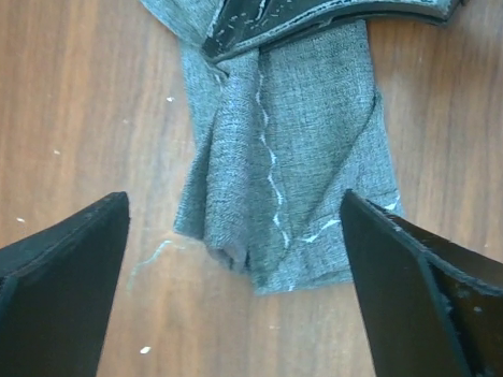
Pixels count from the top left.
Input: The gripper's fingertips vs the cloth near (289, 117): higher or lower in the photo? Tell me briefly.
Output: In the photo, the gripper's fingertips appear lower than the cloth near (289, 117).
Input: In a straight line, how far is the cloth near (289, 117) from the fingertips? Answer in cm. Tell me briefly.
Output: Distance from the fingertips to the cloth near (289, 117): 9.7 centimetres.
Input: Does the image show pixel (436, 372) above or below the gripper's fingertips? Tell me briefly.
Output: Pixel (436, 372) appears below the gripper's fingertips in the image.
